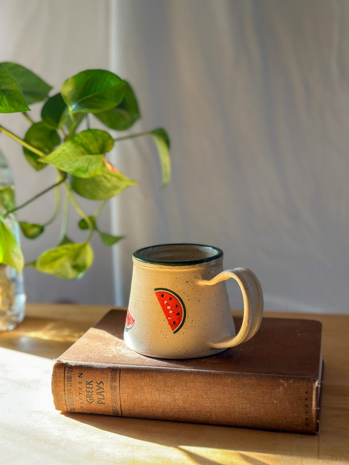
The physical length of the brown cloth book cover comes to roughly 21.0 cm.
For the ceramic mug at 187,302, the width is 10.7 cm.
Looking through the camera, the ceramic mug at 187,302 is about 59.1 cm away.
